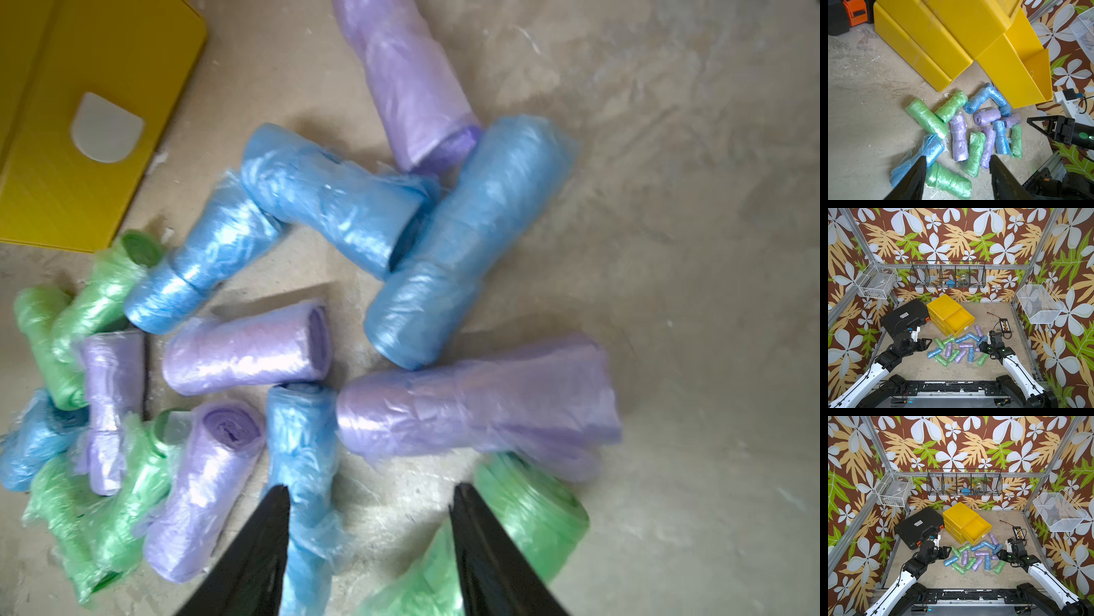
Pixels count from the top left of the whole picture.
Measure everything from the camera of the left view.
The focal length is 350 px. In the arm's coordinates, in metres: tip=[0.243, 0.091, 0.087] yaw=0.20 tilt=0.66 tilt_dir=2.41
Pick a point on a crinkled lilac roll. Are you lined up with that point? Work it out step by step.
Crinkled lilac roll: pixel (476, 412)
Where the gripper would land if lowered straight down: (422, 446)
Offset right in the picture ≈ 0.021 m
Offset up in the picture ≈ 0.015 m
Picture right, in the arm's axes = (cos(yaw), sin(yaw)) = (cos(0.20), sin(0.20)) = (0.980, 0.199)
Picture up, in the arm's axes = (-sin(yaw), cos(yaw)) = (-0.199, 0.980)
Move = offset right × picture right + offset up × picture up = 0.021 × (0.980, 0.199) + 0.015 × (-0.199, 0.980) = (0.018, 0.019) m
Target = tip + move = (0.243, 0.091) + (0.018, 0.019) = (0.261, 0.110) m
Distance to move = √(0.018² + 0.019²) = 0.026 m
Lined up (within 0.02 m)? 0.026 ≥ 0.02, so no
